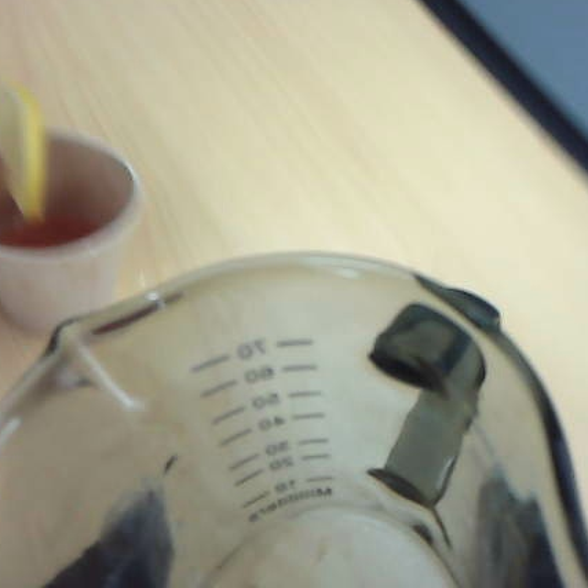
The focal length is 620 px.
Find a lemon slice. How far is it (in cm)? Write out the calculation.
Position in the image: (10, 112)
Edges: (5, 85), (29, 220)
Apparent size = √((29 − 5)² + (220 − 85)²) = 137 px
Physical size ≈ 6.1 cm
Depth = focal length × physical size ÷ apparent size = 620 × 6.1 ÷ 137 = 27.6 cm
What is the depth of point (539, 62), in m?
0.608
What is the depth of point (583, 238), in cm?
51.3
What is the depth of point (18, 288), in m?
0.283
